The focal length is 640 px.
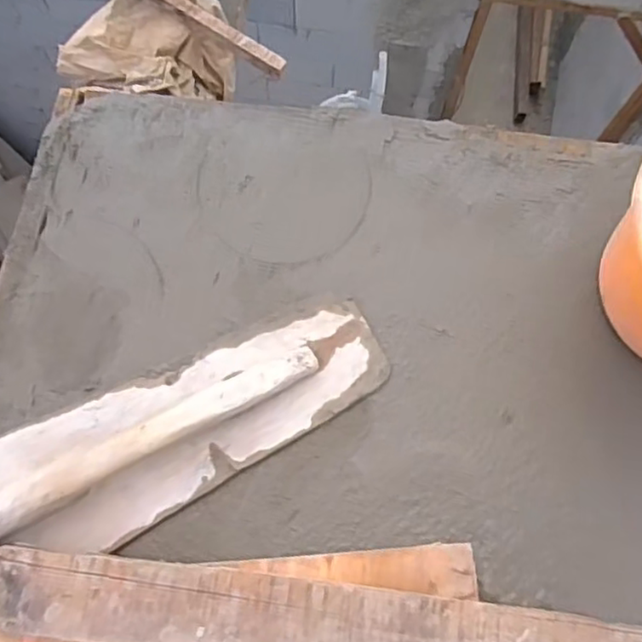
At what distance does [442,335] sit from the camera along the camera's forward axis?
2.344ft

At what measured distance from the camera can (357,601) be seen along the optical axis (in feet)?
2.011

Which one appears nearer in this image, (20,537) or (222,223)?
(20,537)

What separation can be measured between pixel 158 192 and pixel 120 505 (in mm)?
355

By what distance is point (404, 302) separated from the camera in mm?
720

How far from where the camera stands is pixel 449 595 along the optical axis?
0.636 m

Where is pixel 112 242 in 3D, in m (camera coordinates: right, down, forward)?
(-0.243, -0.092, 0.741)

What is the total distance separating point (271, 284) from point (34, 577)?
371mm

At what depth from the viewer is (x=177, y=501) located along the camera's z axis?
25.97 inches

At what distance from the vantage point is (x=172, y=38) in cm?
92.1

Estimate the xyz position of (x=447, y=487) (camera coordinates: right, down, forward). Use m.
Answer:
(0.130, 0.171, 0.673)

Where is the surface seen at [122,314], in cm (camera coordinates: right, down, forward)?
(-22.4, -0.8, 71.8)

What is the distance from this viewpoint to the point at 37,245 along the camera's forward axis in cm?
73.5

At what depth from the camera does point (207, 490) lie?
0.663 metres

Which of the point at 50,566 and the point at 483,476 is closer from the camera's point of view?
the point at 50,566

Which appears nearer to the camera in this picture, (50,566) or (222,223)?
(50,566)

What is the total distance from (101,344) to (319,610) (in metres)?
0.357

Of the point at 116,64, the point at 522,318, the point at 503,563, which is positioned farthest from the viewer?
the point at 116,64

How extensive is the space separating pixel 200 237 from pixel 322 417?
0.250 metres

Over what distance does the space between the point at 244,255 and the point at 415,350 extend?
22.0cm

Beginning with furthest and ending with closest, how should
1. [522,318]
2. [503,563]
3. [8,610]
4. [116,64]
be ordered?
1. [116,64]
2. [522,318]
3. [503,563]
4. [8,610]

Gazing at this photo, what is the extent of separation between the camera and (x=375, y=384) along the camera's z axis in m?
0.697

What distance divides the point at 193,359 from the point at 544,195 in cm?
44.9
